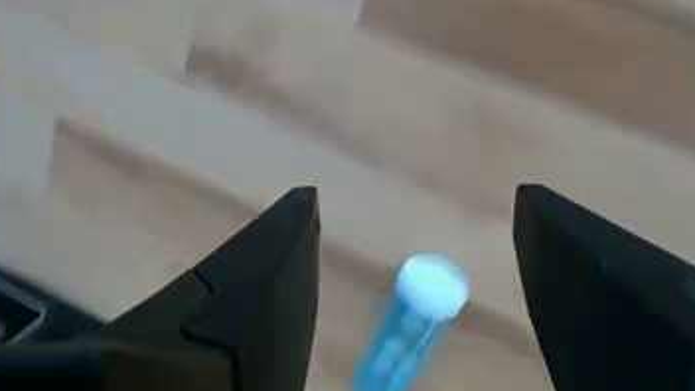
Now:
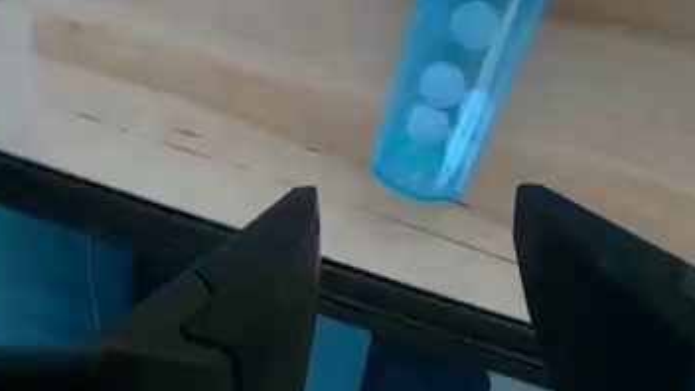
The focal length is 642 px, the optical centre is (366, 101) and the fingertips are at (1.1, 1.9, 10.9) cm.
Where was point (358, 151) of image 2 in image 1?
[344, 371]
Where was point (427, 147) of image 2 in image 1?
[380, 383]
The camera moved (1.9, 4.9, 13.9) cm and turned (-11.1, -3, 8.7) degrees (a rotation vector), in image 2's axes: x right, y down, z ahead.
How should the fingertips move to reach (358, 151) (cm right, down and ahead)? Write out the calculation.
In image 1: (344, 371)
Lens distortion: small
Without the rotation = (344, 371) rotated by (11.1, 3, -8.7) degrees = (408, 232)
Shift in y = 232 - 151 = 81 px
Pixels from centre = 232 - 101 = 131 px
Depth = (focal length * move down - pixels from centre * move ahead) / shift = (642 * 4.9 - 131 * 13.9) / 81 = (3145.8 - 1820.9) / 81 = 1324.9 / 81 = 16.4 cm
Right of the camera = (x - centre x) * depth / focal length = (358 - 366) * 16.4 / 642 = -0.2 cm
Down from the camera = (y - centre y) * depth / focal length = (151 - 101) * 16.4 / 642 = 1.3 cm
From the fingertips = (right, down, depth) - fingertips = (-0.2, 1.3, 16.4) - (1.1, 1.9, 10.9) = (-1.3, -0.6, 5.5) cm
Would closing now pinch that exact spot? no
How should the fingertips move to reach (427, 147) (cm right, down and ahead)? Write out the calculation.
In image 1: (380, 383)
Lens distortion: small
Without the rotation = (380, 383) rotated by (11.1, 3, -8.7) degrees = (443, 238)
Shift in y = 238 - 147 = 91 px
Pixels from centre = 238 - 101 = 137 px
Depth = (focal length * move down - pixels from centre * move ahead) / shift = (642 * 4.9 - 137 * 13.9) / 91 = (3145.8 - 1904.3) / 91 = 1241.5 / 91 = 13.6 cm
Right of the camera = (x - centre x) * depth / focal length = (427 - 366) * 13.6 / 642 = 1.3 cm
Down from the camera = (y - centre y) * depth / focal length = (147 - 101) * 13.6 / 642 = 1.0 cm
From the fingertips = (right, down, depth) - fingertips = (1.3, 1.0, 13.6) - (1.1, 1.9, 10.9) = (0.2, -0.9, 2.7) cm
Would closing now pinch that exact spot? no
